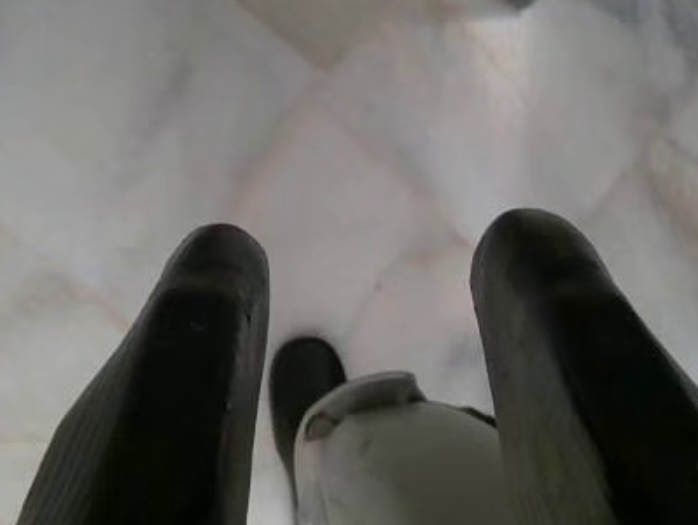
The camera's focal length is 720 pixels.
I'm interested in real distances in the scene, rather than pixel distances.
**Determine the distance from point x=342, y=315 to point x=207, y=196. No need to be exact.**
Straight-line distance, point x=342, y=315 to point x=207, y=196: 16 cm.

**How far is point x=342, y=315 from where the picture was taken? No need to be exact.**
The estimated depth of point x=342, y=315 from the camera is 66 cm.

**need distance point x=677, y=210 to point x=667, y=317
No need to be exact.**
The segment joining point x=677, y=210 and point x=667, y=317 has a length of 10 cm.

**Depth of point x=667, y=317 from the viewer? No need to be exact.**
Point x=667, y=317 is at a depth of 70 cm.

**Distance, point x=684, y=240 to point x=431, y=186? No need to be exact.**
Taking depth into account, point x=684, y=240 and point x=431, y=186 are 26 cm apart.

